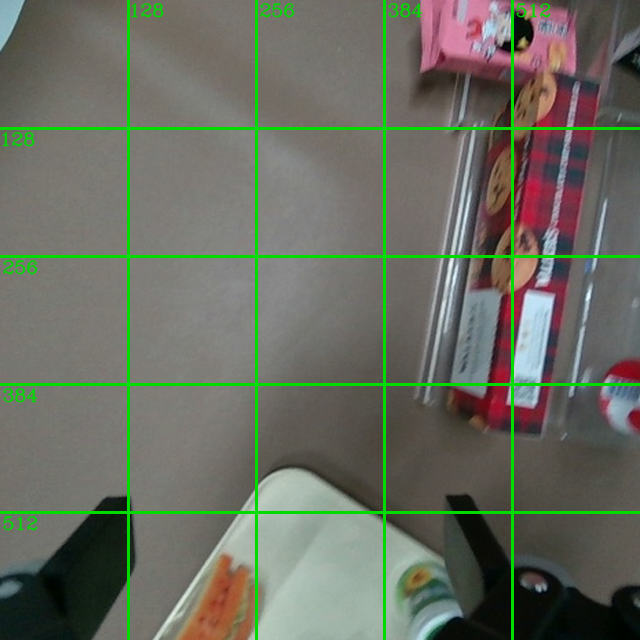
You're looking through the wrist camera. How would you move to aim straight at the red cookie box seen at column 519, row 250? right: 13.3 centimetres; up: 7.2 centimetres
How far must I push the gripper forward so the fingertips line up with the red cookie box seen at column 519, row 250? 19.8 centimetres
